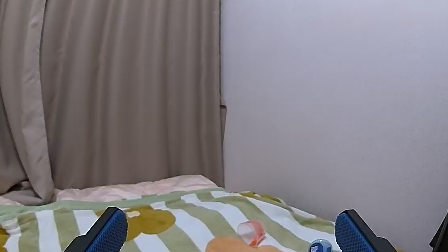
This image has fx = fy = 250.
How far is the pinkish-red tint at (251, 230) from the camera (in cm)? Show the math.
Actual size ≈ 7.2 cm
Endpoints: (242, 240), (260, 222)
Size in the image = √((260 − 242)² + (240 − 222)²) = 25 px
Distance = focal length × actual size ÷ size in the image = 250 × 7.2 ÷ 25 = 72.0 cm
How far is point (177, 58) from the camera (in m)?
1.172
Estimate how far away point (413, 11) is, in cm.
50.9
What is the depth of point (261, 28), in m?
1.010
